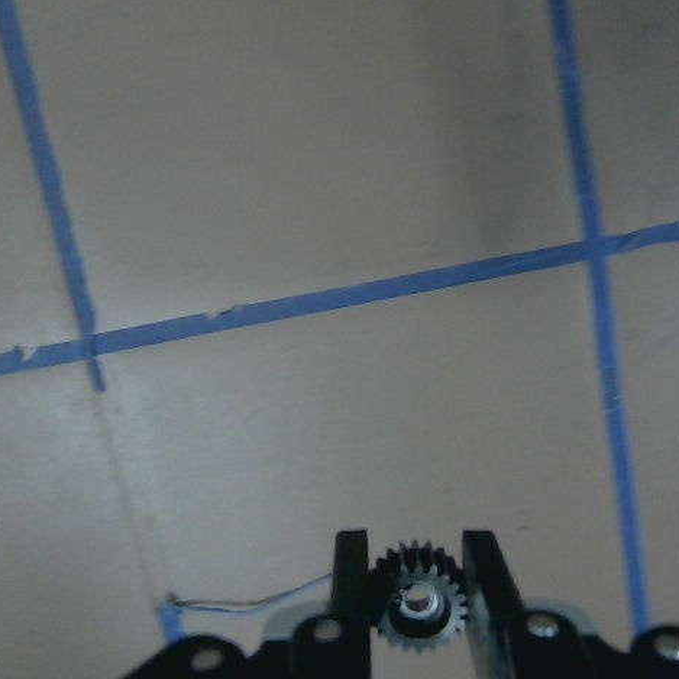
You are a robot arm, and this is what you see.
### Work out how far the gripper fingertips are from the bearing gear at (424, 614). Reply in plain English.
Right now, the bearing gear at (424, 614) is 1.1 centimeters from the gripper tips.

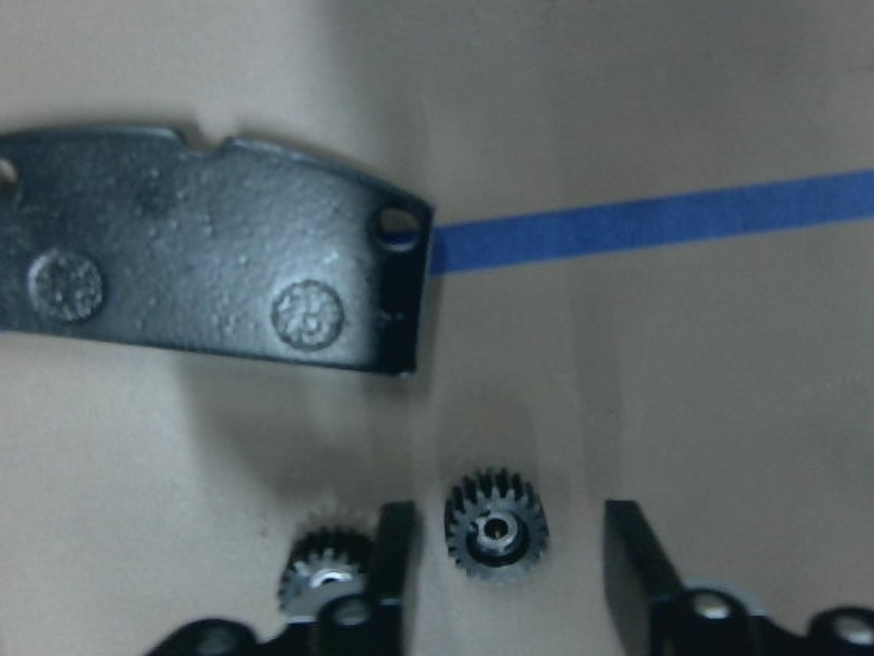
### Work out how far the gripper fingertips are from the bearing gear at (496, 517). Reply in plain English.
Right now, the bearing gear at (496, 517) is 1.2 centimeters from the gripper tips.

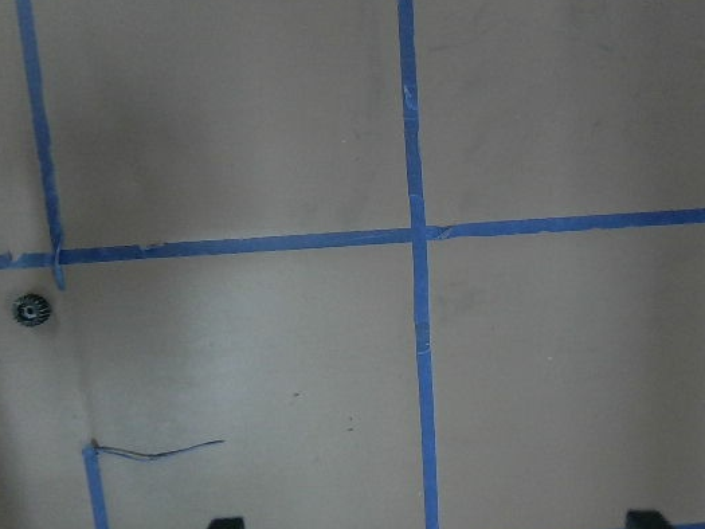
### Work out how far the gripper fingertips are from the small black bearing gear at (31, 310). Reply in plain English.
Right now, the small black bearing gear at (31, 310) is 37.7 centimeters from the gripper tips.

